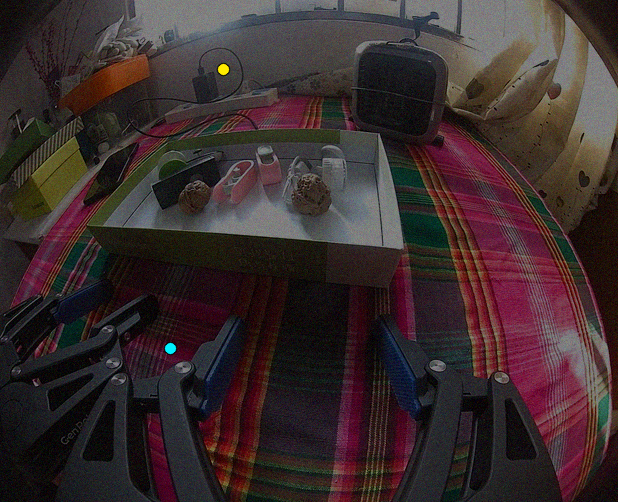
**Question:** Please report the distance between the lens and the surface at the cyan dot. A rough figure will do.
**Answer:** around 0.12 metres

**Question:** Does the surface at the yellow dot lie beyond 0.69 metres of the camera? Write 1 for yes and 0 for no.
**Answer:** 0

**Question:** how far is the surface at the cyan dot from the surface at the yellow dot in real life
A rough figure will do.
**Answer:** around 0.62 metres

